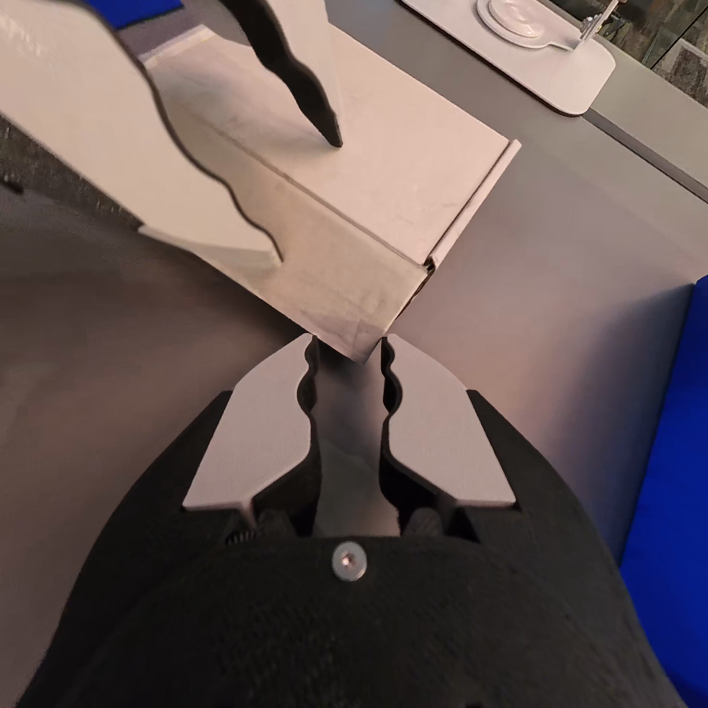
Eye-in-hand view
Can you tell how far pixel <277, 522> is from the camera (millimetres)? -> Approx. 59 millimetres
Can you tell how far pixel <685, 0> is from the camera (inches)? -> Approx. 94.3 inches
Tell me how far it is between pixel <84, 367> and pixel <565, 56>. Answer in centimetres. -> Approx. 49.7 centimetres
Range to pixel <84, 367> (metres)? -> Approx. 0.132 metres
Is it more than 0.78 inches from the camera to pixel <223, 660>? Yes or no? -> Yes
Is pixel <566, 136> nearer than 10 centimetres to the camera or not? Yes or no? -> No
